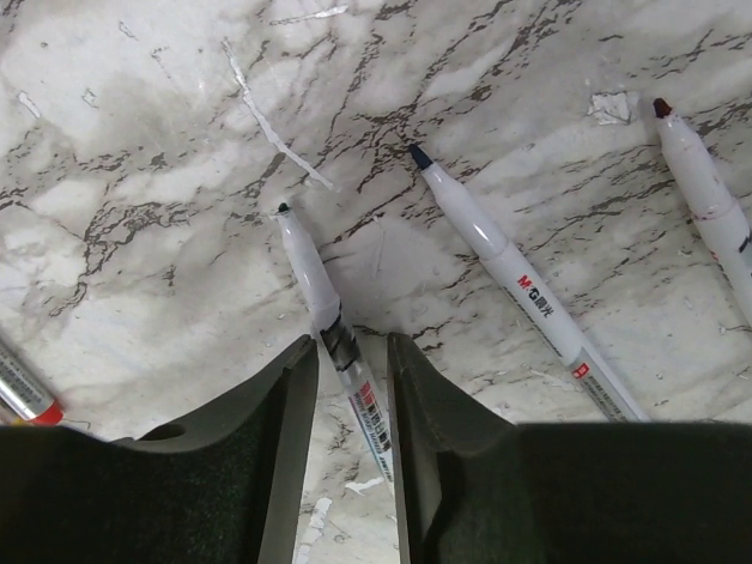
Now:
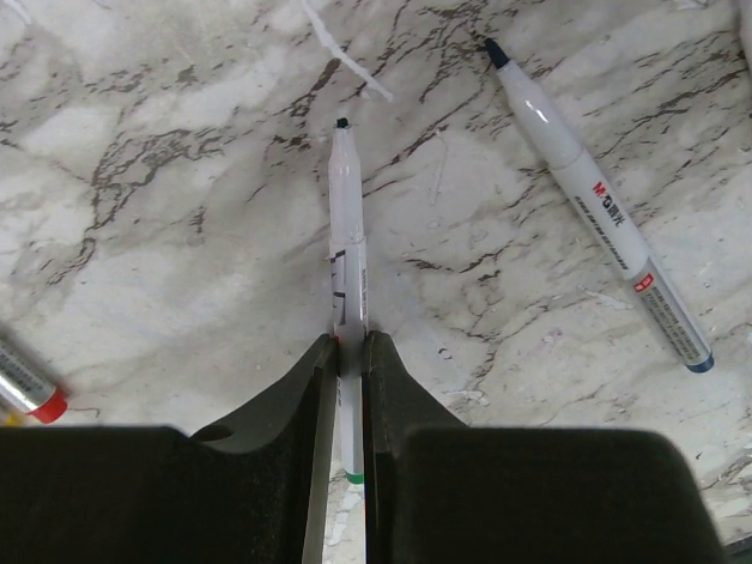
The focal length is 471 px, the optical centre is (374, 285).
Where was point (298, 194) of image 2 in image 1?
[253, 261]
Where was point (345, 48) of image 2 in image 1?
[289, 145]
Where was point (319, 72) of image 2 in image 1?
[267, 163]
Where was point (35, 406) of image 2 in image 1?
[34, 415]
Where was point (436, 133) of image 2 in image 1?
[374, 219]
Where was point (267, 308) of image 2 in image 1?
[230, 354]
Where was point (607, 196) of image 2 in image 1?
[534, 289]
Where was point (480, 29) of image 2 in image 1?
[409, 133]
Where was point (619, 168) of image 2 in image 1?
[555, 260]
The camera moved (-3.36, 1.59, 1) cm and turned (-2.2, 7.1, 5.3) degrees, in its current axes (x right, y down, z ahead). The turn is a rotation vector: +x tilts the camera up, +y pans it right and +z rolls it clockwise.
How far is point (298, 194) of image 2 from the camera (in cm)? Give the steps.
Same point in image 1: (253, 261)
Lens distortion: small
Without the rotation = (253, 261) rotated by (2.2, -7.1, -5.3) degrees = (185, 256)
Parallax in x = 185 − 298 = -113 px
Pixels from centre = 185 − 374 = -189 px
Depth = (focal length × move right − pixels from centre × move ahead) ÷ parallax = (471 × (-3.36) − (-189) × 1) ÷ (-113) = (-1582.56 − (-189)) ÷ (-113) = -1393.56 ÷ (-113) = 12.3 cm
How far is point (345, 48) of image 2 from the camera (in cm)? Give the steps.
Same point in image 1: (289, 145)
Lens distortion: small
Without the rotation = (289, 145) rotated by (2.2, -7.1, -5.3) degrees = (211, 132)
Parallax in x = 211 − 345 = -134 px
Pixels from centre = 211 − 374 = -163 px
Depth = (focal length × move right − pixels from centre × move ahead) ÷ parallax = (471 × (-3.36) − (-163) × 1) ÷ (-134) = (-1582.56 − (-163)) ÷ (-134) = -1419.56 ÷ (-134) = 10.6 cm
